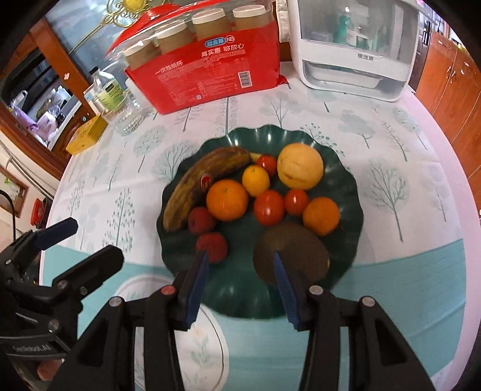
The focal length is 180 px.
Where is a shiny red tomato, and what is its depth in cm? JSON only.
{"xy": [268, 204], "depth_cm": 18.8}
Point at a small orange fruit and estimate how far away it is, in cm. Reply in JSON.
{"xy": [228, 198], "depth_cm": 19.0}
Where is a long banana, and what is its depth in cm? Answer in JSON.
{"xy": [224, 160], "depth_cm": 22.0}
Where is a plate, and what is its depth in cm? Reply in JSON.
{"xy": [234, 291], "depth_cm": 18.1}
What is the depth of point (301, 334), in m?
0.15
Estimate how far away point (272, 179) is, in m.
0.23
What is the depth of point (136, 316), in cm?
6.1
